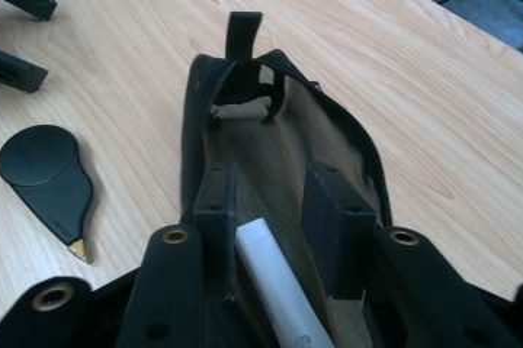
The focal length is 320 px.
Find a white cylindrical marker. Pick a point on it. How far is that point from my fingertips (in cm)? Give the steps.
Where the fingertips would meet: pixel (264, 192), depth ~ 11.2 cm
White cylindrical marker: pixel (281, 284), depth ~ 15.9 cm
Forward = object depth - fingertip depth = 15.9 - 11.2 = 4.7 cm
Right of the fingertips ~ 1.2 cm
Down from the fingertips ~ 5.0 cm
Straight-line distance = sqrt(forward**2 + right**2 + down**2) = sqrt(4.7**2 + 1.2**2 + 5.0**2) = 7.0 cm
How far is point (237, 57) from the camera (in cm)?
19.8
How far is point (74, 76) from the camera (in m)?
0.261
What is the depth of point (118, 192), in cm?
20.8
